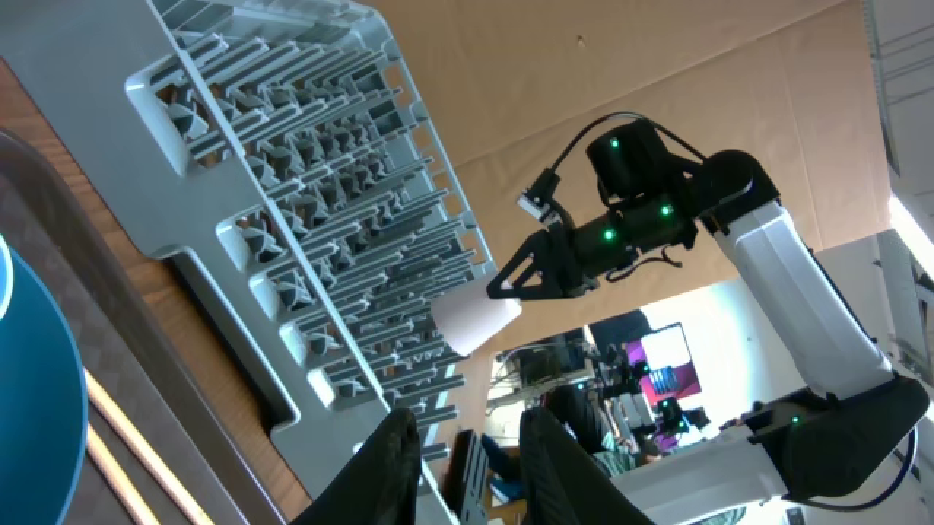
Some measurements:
Q: How far should you strafe to line up with the blue plate near 44,394? A rough figure will do.
A: Left: 18 cm.
